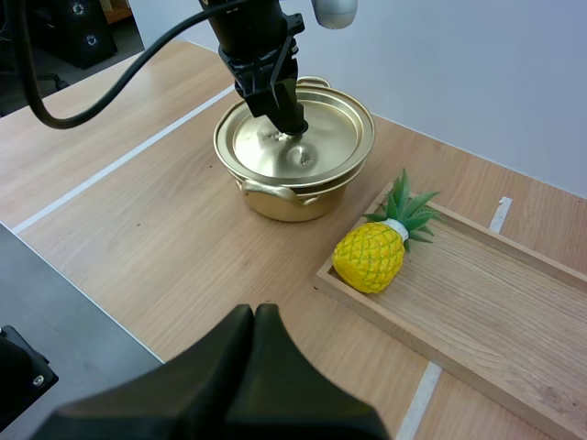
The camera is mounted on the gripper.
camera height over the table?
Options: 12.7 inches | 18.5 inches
12.7 inches
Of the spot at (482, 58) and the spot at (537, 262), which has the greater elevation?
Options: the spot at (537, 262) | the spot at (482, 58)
the spot at (482, 58)
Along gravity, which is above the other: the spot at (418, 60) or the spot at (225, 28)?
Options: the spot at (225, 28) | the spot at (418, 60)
the spot at (225, 28)
